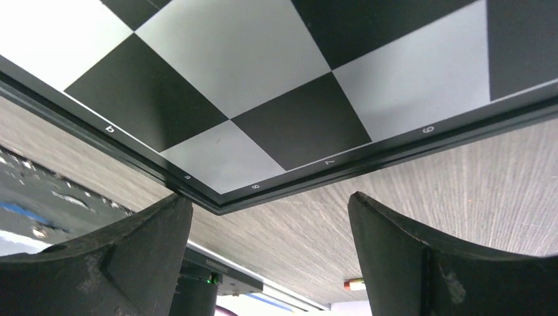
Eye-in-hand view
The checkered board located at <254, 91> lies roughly 7 centimetres from the fingertips.
